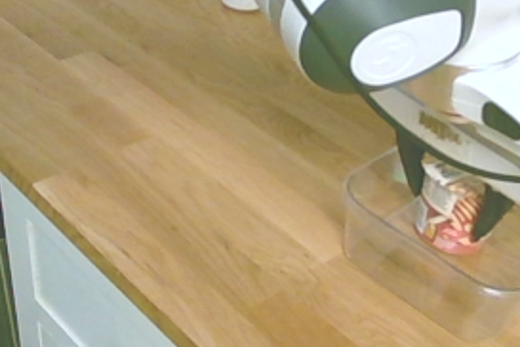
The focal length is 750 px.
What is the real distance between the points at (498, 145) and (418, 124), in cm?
8.0
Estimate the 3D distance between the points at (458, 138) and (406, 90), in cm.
5.7
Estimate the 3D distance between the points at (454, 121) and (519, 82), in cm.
8.0
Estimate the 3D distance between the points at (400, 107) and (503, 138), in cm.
11.7
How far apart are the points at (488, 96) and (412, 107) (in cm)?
11.2
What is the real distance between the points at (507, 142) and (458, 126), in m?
0.058
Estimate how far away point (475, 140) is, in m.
0.555
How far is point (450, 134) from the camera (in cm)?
57.6
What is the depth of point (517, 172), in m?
0.537
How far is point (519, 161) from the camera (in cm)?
53.2
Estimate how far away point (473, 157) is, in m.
0.569
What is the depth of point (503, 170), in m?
0.548
